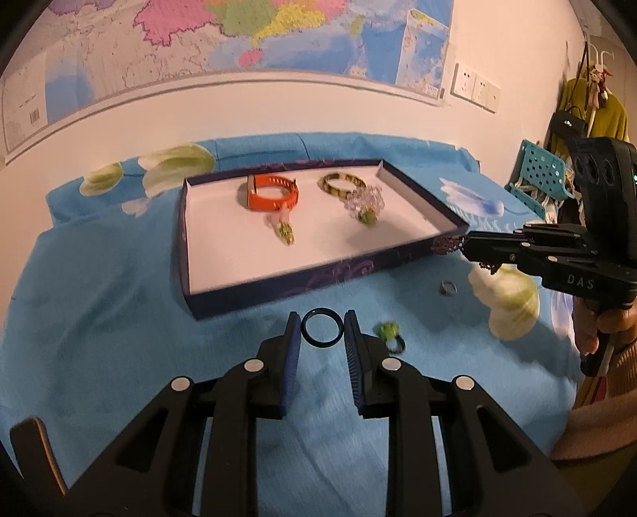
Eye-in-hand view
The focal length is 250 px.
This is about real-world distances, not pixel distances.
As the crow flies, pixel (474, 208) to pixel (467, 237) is 25.7 centimeters.
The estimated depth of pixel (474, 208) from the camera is 35.4 centimeters.
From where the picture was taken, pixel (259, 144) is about 34.9 centimeters away.
